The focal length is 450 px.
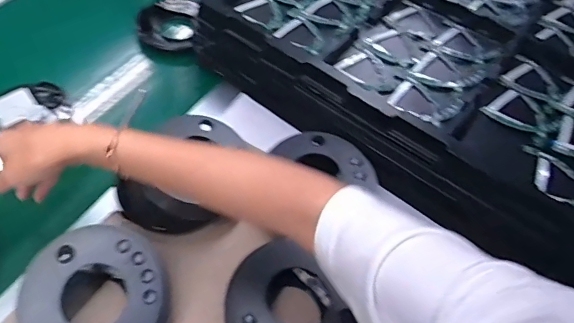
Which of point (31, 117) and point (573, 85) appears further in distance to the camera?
point (573, 85)

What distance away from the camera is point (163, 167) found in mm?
341

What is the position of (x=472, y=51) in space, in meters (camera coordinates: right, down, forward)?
(0.239, -0.146, 0.606)

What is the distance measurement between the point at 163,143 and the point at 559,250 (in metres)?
0.389

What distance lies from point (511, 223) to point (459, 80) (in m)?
0.181

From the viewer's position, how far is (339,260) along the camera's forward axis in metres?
0.315

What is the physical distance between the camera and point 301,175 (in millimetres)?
344

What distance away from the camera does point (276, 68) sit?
0.543 meters

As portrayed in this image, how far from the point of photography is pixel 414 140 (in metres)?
0.491

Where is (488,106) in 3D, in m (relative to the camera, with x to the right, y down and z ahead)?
(0.234, -0.067, 0.555)

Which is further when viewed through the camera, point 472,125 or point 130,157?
point 472,125

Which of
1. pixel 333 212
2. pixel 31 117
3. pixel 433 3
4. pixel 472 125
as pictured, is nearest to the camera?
pixel 333 212

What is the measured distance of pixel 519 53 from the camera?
0.604m

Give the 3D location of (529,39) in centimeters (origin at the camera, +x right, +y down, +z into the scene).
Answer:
(30.4, -15.8, 59.6)

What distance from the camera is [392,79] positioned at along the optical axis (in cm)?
55.4

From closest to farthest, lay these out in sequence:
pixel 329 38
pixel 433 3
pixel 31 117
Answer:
pixel 31 117, pixel 329 38, pixel 433 3

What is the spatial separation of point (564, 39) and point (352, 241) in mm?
518

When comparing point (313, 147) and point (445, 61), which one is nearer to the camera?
point (313, 147)

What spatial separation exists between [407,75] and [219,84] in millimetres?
250

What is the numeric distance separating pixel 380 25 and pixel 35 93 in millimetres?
463

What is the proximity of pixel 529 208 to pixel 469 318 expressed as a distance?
24.3 cm

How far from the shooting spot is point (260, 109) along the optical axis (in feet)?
1.997

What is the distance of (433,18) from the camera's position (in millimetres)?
638
